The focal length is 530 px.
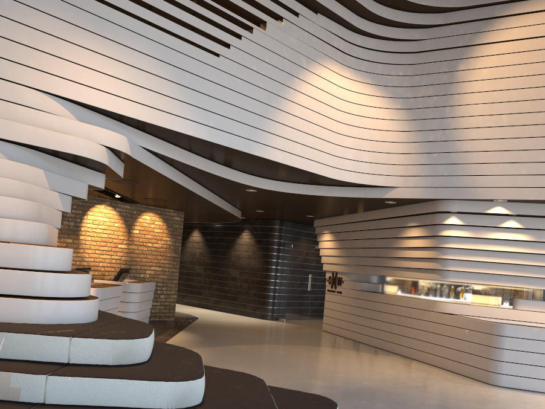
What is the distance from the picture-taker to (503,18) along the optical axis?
821cm

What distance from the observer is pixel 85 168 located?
588 cm

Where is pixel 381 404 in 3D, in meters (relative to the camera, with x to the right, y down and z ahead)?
(1.22, 2.23, 5.78)

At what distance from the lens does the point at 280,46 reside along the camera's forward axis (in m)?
7.54

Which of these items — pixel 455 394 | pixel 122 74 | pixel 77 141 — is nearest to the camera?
pixel 77 141

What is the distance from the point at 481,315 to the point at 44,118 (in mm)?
7129

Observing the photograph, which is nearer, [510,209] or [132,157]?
[132,157]

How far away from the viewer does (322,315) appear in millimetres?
13086

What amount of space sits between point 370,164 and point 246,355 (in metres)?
3.64

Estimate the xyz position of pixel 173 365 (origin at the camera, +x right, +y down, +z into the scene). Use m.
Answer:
(-0.65, 1.05, 3.37)

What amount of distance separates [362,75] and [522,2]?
8.01ft

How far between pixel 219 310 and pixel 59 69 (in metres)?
10.9

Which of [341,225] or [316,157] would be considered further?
[341,225]

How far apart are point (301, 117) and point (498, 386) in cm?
479

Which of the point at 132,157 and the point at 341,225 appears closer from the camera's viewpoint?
the point at 132,157

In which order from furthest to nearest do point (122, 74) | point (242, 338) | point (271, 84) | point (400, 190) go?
point (242, 338), point (400, 190), point (271, 84), point (122, 74)

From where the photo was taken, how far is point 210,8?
6770mm

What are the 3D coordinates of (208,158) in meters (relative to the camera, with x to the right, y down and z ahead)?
(-0.92, -0.65, 7.69)

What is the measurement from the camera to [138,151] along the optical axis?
6226 millimetres

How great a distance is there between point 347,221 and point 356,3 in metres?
4.79

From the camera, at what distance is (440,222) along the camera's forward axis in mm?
8574

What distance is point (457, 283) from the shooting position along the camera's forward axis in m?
9.09

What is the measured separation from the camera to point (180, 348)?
13.4 feet
